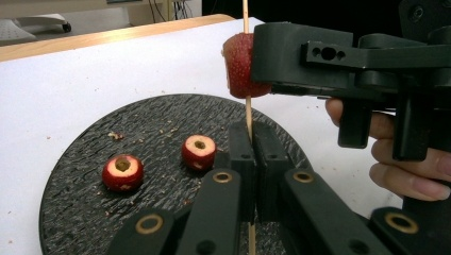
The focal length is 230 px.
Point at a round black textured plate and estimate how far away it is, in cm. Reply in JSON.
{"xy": [85, 211], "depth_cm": 15.8}
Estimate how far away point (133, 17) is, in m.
1.525
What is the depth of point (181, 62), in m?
0.360
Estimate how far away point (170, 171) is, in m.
0.200
